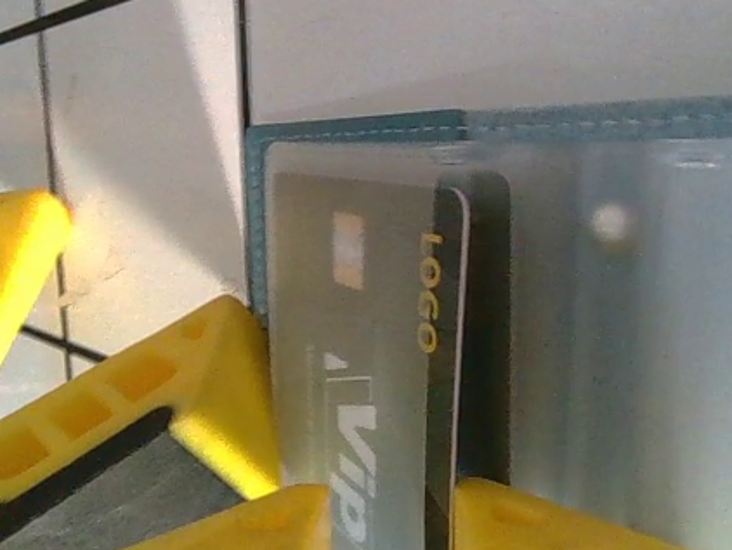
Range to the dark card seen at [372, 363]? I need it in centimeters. Around 10.2 cm.
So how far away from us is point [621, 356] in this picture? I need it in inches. Around 3.6 in.
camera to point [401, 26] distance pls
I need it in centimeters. Around 11.3 cm.
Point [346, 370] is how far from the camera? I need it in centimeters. Around 10.8 cm.
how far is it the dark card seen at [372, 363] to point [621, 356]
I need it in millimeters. Around 35 mm.
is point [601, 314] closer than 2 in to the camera No.
